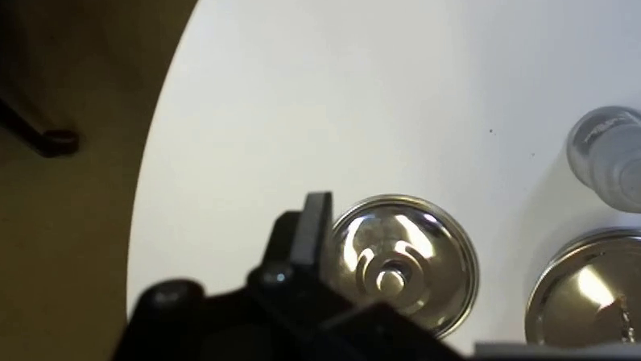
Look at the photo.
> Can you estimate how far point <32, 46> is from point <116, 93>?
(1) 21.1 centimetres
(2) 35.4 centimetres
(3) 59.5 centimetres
(1)
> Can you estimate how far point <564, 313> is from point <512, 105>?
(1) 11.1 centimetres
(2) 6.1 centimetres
(1)
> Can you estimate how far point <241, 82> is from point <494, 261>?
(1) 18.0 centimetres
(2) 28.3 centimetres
(1)
